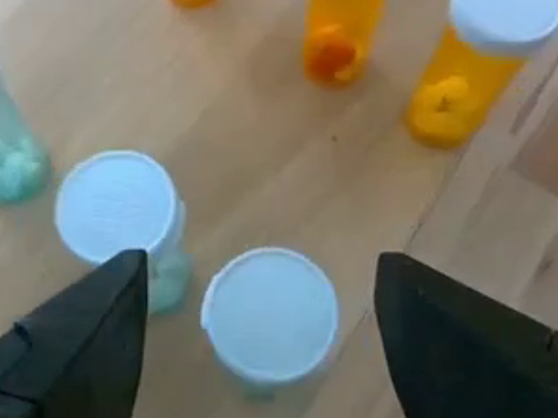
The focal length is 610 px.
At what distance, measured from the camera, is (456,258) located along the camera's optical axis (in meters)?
0.34

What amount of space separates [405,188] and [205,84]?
75 mm

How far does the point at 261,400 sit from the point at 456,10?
0.11 metres

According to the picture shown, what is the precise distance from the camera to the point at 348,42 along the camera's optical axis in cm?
19.4

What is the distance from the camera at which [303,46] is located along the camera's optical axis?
206 mm

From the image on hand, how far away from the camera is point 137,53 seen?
0.21 meters

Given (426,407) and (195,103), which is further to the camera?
(195,103)

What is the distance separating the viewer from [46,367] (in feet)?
0.21

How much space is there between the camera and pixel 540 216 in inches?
14.00

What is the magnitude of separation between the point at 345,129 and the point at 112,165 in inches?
3.70

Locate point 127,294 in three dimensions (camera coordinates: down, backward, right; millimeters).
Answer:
(12, -86, -22)

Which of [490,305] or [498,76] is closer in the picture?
[490,305]

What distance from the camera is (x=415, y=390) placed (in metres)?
0.10

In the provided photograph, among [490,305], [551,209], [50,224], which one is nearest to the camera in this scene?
[490,305]

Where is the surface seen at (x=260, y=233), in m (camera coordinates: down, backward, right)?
(0.007, -0.189, -0.006)

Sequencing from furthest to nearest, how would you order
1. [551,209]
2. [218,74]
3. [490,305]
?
[551,209] → [218,74] → [490,305]

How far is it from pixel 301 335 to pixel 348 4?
96mm

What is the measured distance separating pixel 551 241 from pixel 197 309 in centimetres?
24.2

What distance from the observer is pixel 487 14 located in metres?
0.15

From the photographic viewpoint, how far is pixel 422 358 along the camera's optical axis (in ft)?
0.30

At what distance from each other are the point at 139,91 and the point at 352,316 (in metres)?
0.10

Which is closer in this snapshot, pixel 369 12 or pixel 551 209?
pixel 369 12

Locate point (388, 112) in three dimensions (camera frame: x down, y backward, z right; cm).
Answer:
(-3.2, -20.7, 3.6)
